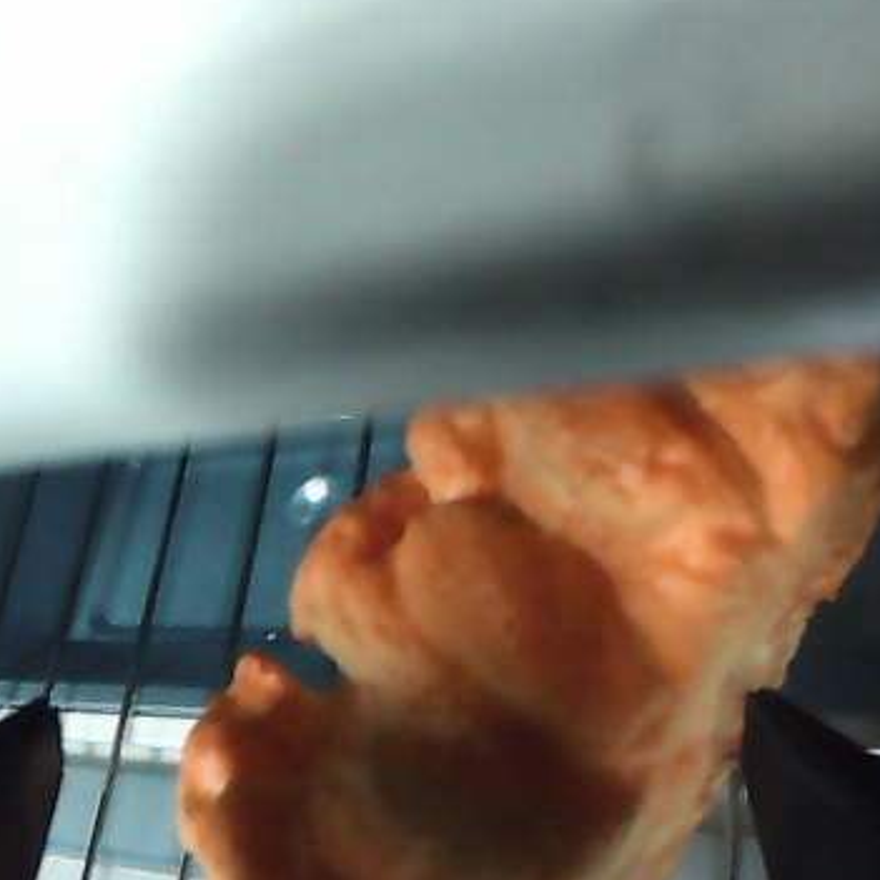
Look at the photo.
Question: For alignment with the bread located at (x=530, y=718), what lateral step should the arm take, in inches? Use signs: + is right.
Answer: 0.5

